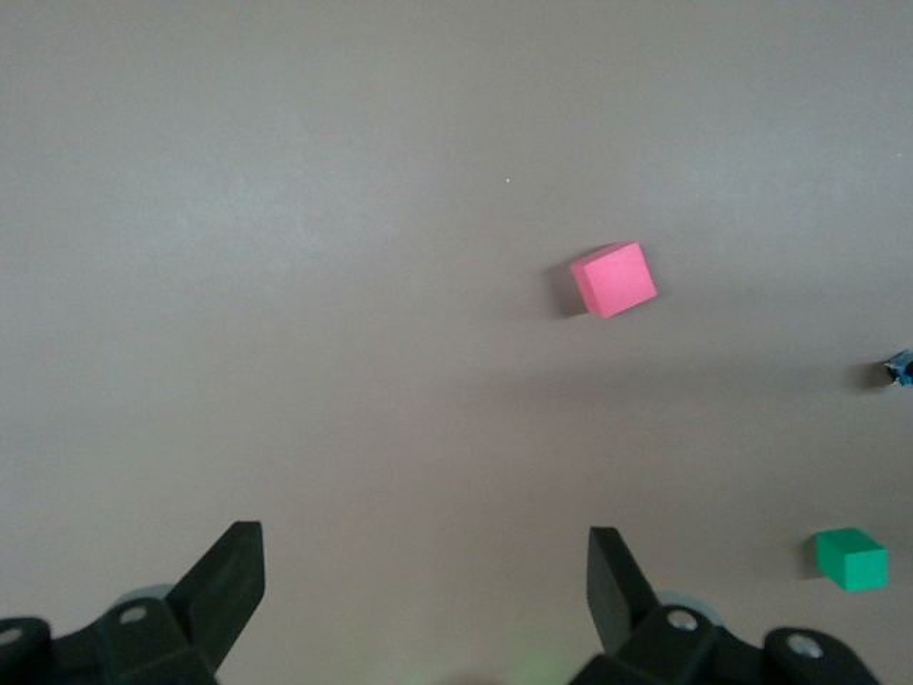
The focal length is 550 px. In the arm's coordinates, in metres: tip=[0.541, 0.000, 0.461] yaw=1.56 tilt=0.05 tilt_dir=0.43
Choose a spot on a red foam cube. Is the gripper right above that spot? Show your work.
Red foam cube: at (614, 277)
Where the gripper would land: (442, 347)
Error right in the image: about 0.175 m
Error up in the image: about 0.076 m
Image right, in the arm's axes = (cos(yaw), sin(yaw)) = (cos(1.56), sin(1.56)) = (0.011, 1.000)
Image up, in the arm's axes = (-sin(yaw), cos(yaw)) = (-1.000, 0.011)
Move = error right * image right + error up * image up = 0.175 * (0.011, 1.000) + 0.076 * (-1.000, 0.011) = (-0.074, 0.176) m
Target = tip + move = (0.541, 0.000) + (-0.074, 0.176) = (0.467, 0.176) m
Distance to move = sqrt((-0.074)^2 + 0.176^2) = 0.191 m
Lined up (within 0.02 m)? 0.191 >= 0.02, so no
